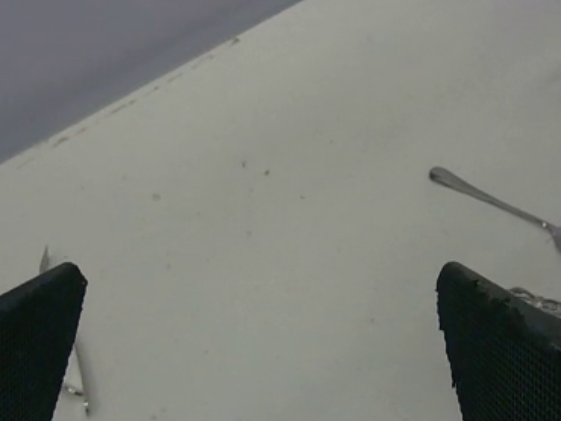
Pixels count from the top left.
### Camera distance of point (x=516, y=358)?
10.1 cm

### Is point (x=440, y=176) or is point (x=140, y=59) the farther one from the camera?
point (x=140, y=59)

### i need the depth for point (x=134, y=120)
63.9 cm

